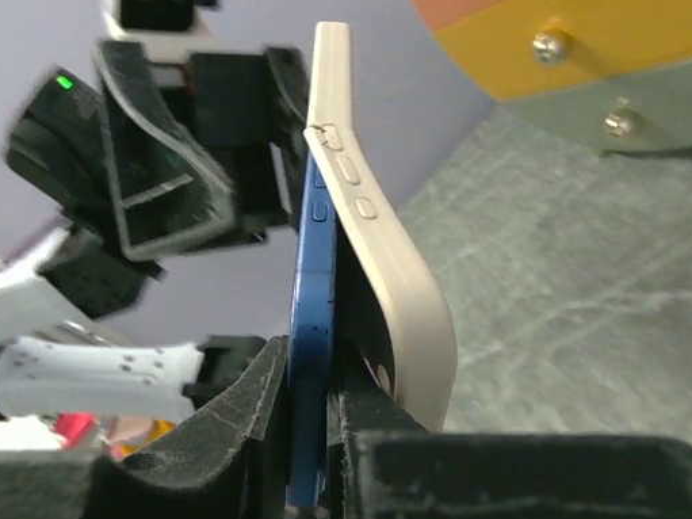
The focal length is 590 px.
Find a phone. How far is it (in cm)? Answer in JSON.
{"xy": [313, 289], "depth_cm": 12.0}
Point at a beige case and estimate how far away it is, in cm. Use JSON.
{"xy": [417, 370], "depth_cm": 11.4}
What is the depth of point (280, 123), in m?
0.301
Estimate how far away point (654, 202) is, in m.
0.417
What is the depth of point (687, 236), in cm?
37.8
